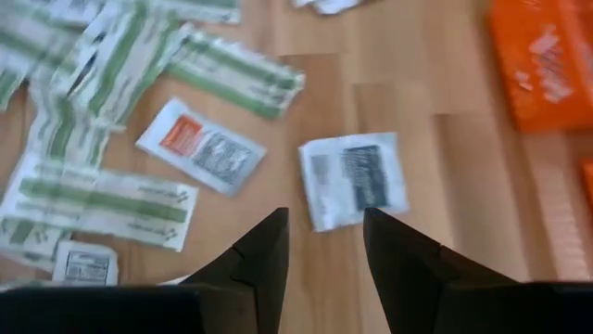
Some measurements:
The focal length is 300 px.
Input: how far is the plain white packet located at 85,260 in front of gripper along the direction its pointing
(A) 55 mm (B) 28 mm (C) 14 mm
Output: (B)
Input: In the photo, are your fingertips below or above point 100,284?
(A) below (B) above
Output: (B)
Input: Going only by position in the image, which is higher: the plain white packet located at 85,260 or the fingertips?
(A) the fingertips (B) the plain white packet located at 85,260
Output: (A)
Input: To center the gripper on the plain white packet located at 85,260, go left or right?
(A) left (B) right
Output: (A)
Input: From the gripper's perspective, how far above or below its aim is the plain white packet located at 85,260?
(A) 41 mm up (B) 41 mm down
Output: (B)
